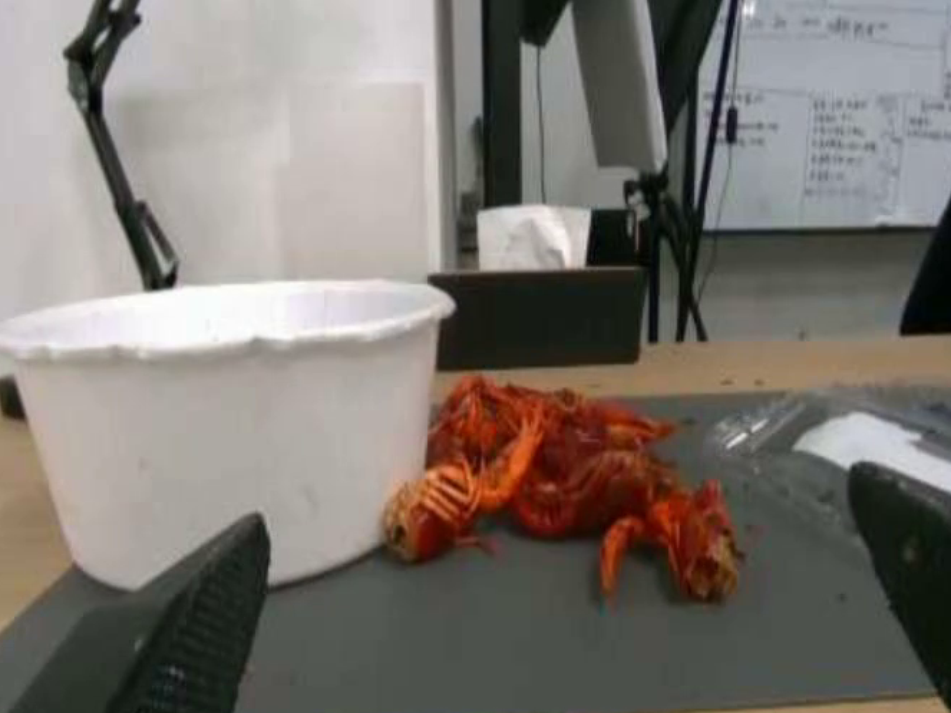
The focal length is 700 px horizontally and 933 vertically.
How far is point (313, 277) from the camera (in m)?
0.810
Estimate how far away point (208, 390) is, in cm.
28.3
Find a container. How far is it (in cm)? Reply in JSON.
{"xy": [188, 406], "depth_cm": 28.4}
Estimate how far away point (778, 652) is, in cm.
27.2
